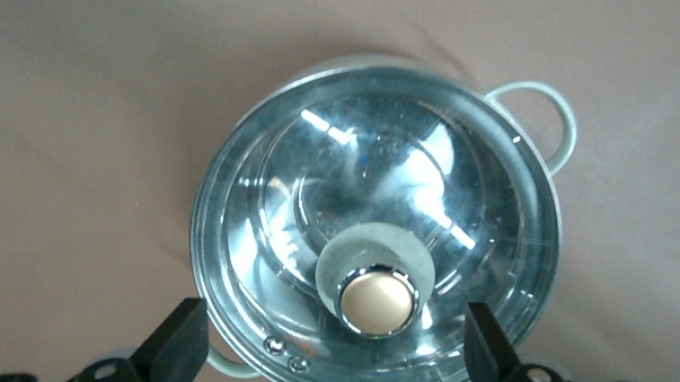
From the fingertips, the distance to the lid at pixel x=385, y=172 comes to 210 mm.
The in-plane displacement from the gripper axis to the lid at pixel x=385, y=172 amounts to 27 mm to the right and 34 mm up.
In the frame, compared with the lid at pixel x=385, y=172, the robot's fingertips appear lower.
